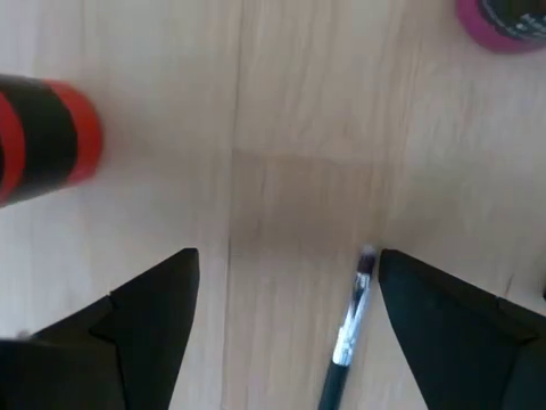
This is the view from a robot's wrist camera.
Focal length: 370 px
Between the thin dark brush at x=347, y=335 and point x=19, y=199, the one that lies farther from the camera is the thin dark brush at x=347, y=335.
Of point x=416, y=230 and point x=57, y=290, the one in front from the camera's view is point x=416, y=230.
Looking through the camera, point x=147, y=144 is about 112 millimetres away.
